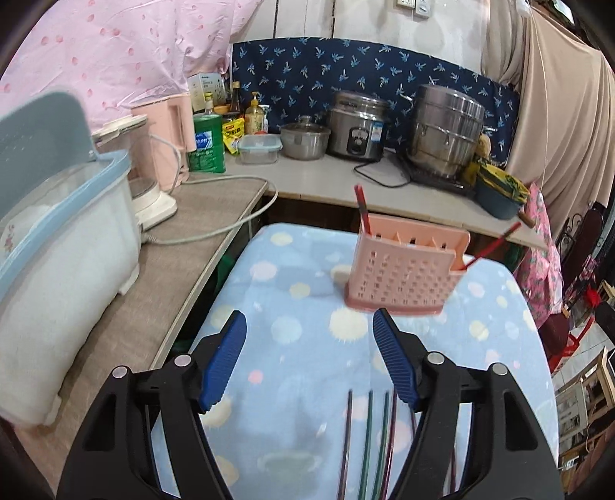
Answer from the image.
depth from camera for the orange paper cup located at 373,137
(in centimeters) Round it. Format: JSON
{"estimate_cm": null}

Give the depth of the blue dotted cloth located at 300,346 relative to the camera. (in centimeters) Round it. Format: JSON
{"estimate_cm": 32}

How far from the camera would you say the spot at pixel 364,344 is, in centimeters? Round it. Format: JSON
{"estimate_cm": 33}

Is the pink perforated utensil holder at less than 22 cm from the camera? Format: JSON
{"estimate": false}

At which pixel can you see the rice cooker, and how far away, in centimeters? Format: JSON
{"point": [359, 127], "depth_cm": 74}

